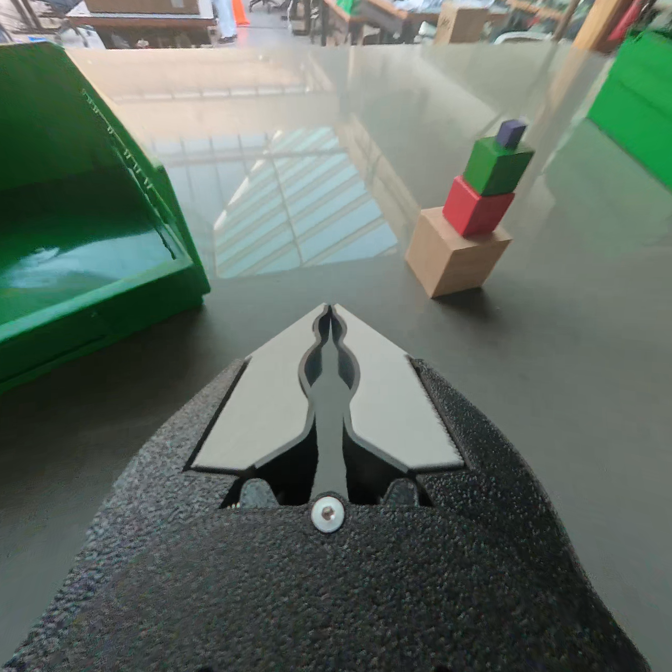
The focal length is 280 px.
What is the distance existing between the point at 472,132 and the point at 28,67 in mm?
519

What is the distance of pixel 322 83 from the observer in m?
0.525

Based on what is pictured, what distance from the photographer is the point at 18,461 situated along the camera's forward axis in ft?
0.523

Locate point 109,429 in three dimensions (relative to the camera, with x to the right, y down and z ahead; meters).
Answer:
(-0.137, 0.057, 0.171)

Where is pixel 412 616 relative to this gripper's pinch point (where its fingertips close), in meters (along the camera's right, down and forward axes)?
(0.011, 0.055, -0.112)

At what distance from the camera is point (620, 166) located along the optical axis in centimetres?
38.5

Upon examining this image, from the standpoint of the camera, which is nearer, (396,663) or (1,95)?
(396,663)

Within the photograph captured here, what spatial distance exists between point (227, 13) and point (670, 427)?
6.433 meters

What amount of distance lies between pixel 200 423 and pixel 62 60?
15.50 inches

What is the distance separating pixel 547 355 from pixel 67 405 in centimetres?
33.1

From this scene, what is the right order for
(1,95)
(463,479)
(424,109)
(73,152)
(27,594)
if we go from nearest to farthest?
(463,479) < (27,594) < (1,95) < (73,152) < (424,109)

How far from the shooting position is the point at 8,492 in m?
0.151

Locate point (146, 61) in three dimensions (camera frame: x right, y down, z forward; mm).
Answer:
(-375, -545, 559)

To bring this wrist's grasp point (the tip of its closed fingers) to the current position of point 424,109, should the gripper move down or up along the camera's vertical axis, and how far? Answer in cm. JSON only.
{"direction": "up", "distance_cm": 36.5}

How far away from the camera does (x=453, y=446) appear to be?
6.9 cm

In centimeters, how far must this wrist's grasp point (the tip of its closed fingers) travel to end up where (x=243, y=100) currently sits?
51.2

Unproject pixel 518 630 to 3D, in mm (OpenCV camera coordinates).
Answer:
(26, 41, 40)

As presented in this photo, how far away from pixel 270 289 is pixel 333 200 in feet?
0.481

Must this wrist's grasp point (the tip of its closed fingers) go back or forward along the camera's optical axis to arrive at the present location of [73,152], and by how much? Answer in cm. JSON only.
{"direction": "forward", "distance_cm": 15.1}

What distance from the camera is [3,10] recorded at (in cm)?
356.0

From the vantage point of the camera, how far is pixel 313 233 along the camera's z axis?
28.2cm

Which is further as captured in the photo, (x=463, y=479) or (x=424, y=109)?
(x=424, y=109)

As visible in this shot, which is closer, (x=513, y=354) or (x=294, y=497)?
(x=294, y=497)

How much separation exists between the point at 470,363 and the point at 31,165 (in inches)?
18.46

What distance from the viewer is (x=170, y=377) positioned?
0.191 meters

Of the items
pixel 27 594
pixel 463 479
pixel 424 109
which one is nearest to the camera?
pixel 463 479

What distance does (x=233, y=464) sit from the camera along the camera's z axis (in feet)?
0.212
